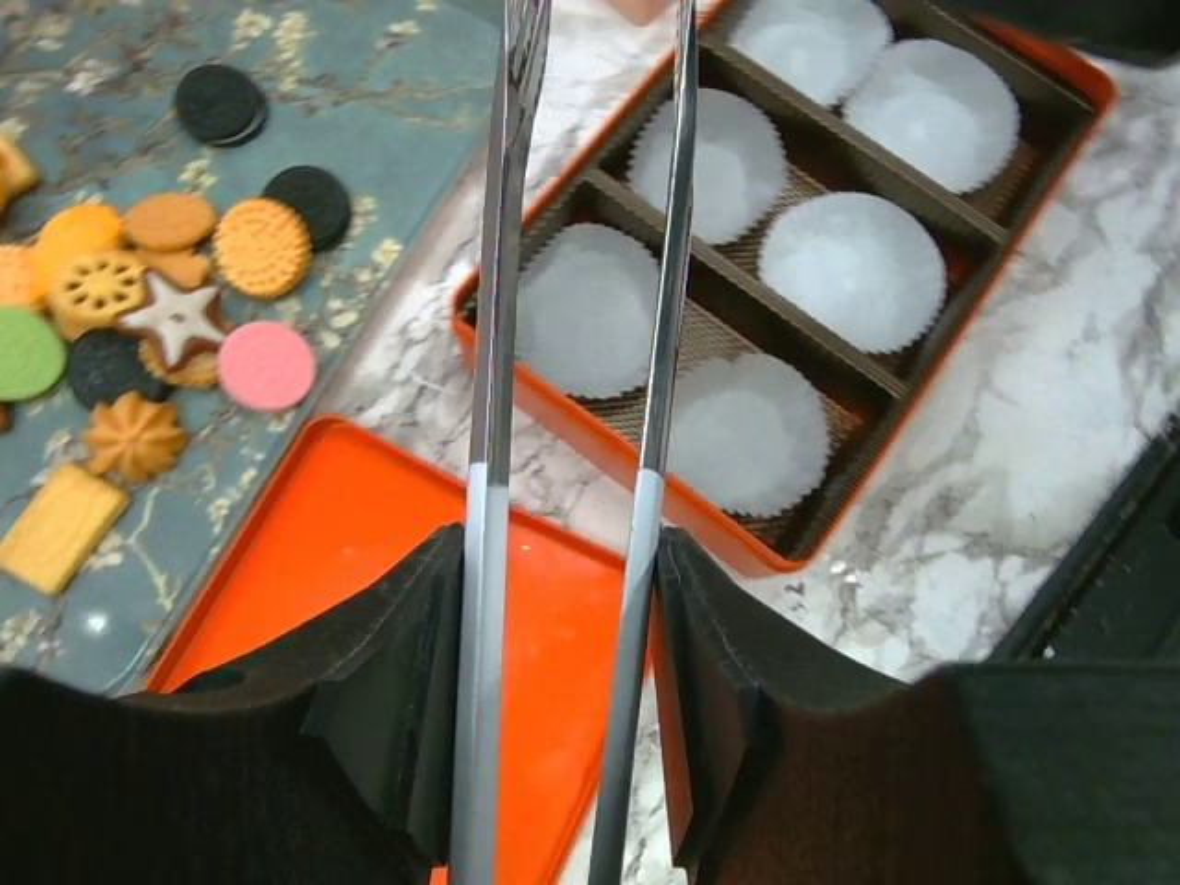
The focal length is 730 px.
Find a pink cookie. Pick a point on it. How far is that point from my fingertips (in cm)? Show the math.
Where the fingertips would meet: pixel (563, 543), depth ≈ 14.9 cm
Pink cookie: pixel (264, 358), depth ≈ 35.1 cm
Ahead = object depth - fingertip depth = 35.1 - 14.9 = 20.2 cm
Right of the fingertips ≈ -15.5 cm
Down from the fingertips ≈ -6.4 cm
Distance = sqrt(ahead^2 + right^2 + down^2) = sqrt(20.2^2 + (-15.5)^2 + (-6.4)^2) = 26.3 cm
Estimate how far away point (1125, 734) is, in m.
0.032
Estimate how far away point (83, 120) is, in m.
0.392
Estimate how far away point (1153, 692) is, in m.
0.033
